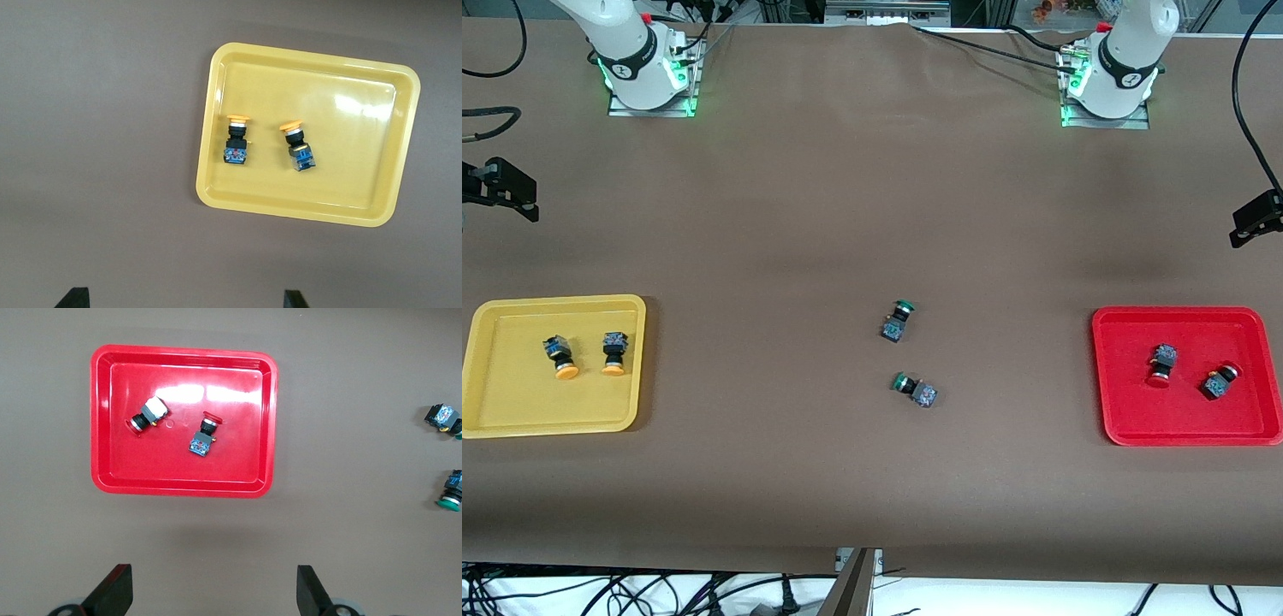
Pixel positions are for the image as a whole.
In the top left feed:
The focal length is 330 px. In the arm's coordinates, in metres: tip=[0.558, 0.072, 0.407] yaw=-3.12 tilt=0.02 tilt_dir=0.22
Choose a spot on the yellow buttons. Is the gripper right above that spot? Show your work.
Yellow buttons: pixel (236, 141)
Going straight down, the gripper lands at: (208, 184)
Error right in the image ~ 0.046 m
Error up in the image ~ 0.072 m
Image right, in the arm's axes = (cos(yaw), sin(yaw)) = (cos(-3.12), sin(-3.12)) = (-1.000, -0.022)
Image up, in the arm's axes = (-sin(yaw), cos(yaw)) = (0.022, -1.000)
Move = error right * image right + error up * image up = 0.046 * (-1.000, -0.022) + 0.072 * (0.022, -1.000) = (-0.044, -0.073) m
Goal = tip + move = (0.558, 0.072) + (-0.044, -0.073) = (0.514, -0.001) m
Distance to move = sqrt((-0.044)**2 + (-0.073)**2) = 0.085 m
Lined up (within 0.02 m)? 0.085 >= 0.02, so no
